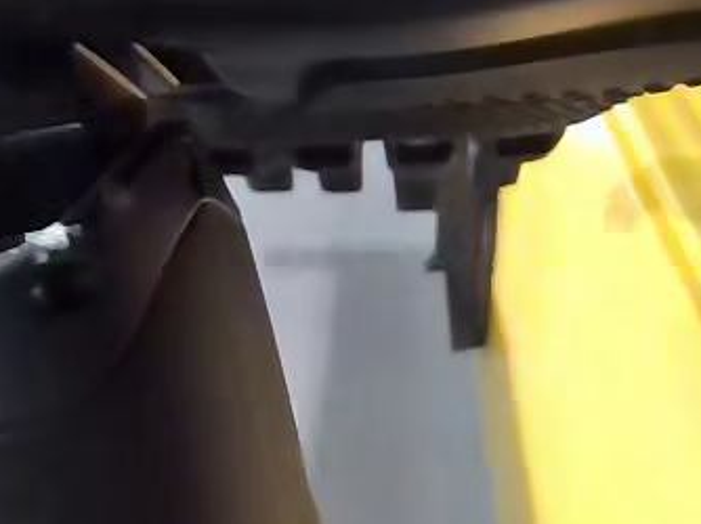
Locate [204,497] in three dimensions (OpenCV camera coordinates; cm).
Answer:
(-1.5, 2.4, 6.3)

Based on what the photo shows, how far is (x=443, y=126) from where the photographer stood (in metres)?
0.073

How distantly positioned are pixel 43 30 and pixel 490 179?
2.82 inches

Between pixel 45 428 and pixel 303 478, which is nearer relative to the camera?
pixel 45 428

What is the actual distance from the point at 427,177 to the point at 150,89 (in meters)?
0.048

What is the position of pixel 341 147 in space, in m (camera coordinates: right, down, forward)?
(-0.001, -0.015, 0.083)

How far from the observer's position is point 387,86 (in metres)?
0.065

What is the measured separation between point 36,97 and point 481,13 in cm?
4.2

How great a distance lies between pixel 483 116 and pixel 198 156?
0.032 metres

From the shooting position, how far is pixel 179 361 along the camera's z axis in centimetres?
6.1

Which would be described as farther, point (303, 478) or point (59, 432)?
point (303, 478)

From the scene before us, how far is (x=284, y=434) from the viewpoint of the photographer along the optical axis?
8.1cm

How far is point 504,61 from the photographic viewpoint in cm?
6.3

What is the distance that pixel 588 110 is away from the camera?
2.96 inches

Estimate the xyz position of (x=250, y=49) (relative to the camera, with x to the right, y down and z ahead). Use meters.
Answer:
(-0.009, -0.020, 0.058)

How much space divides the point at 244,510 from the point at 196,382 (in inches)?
0.66

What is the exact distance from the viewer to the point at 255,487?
0.071 meters

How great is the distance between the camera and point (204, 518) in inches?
2.50

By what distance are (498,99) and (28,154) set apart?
0.049 meters

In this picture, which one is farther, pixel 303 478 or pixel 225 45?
pixel 303 478

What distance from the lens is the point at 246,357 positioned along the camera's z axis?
7.3 cm
